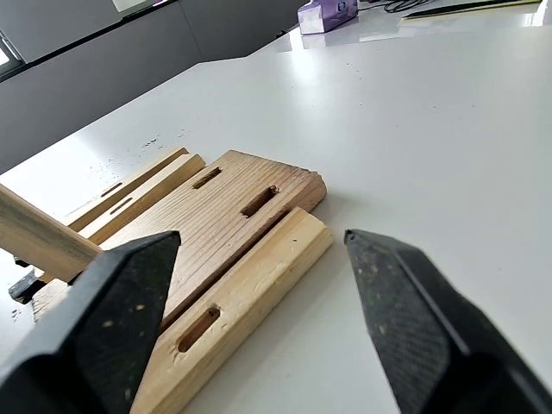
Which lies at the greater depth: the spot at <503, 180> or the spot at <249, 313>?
spot at <503, 180>
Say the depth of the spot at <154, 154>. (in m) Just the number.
0.431
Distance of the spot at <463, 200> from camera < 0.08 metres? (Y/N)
N
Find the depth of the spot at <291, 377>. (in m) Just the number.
0.135
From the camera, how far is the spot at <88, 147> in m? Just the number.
0.599
